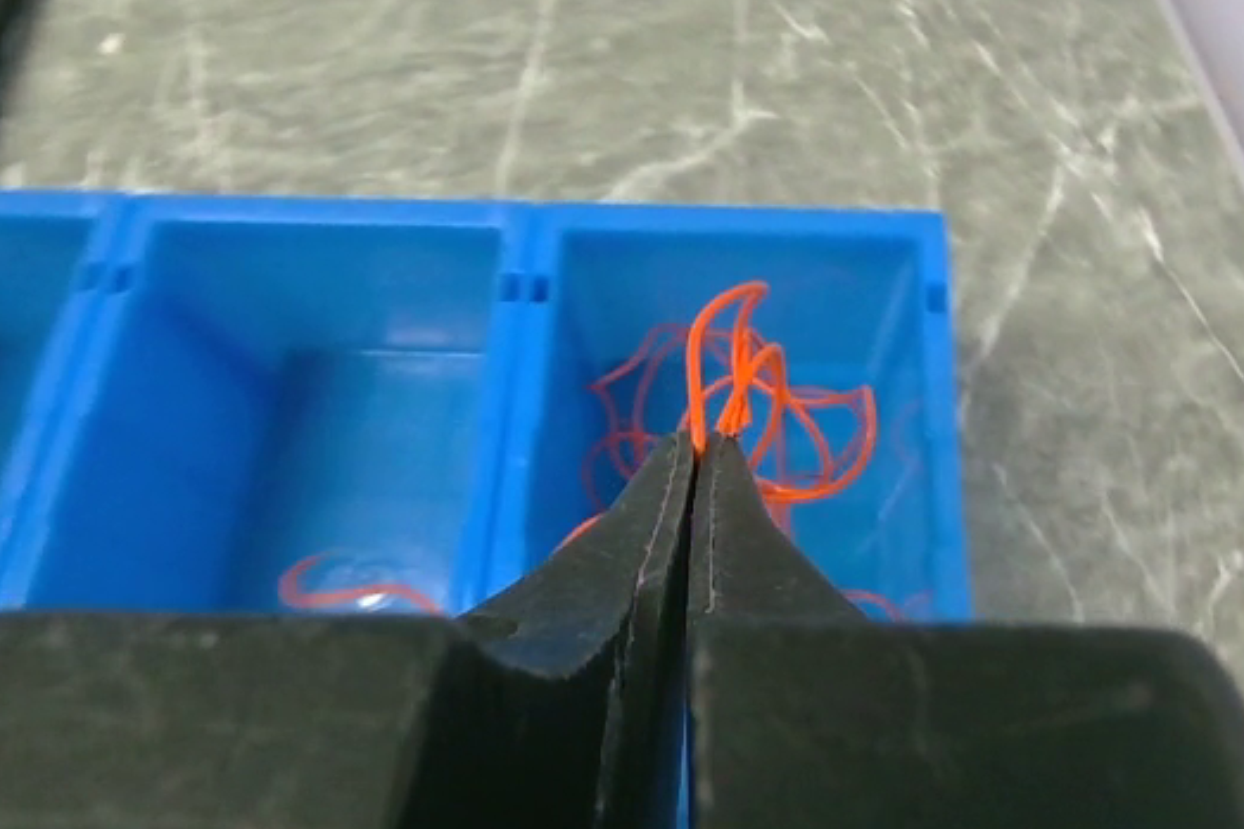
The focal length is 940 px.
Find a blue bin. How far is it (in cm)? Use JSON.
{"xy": [290, 393], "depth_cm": 43.1}
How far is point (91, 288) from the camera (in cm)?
33.1
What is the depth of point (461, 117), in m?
0.504
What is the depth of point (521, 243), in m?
0.340
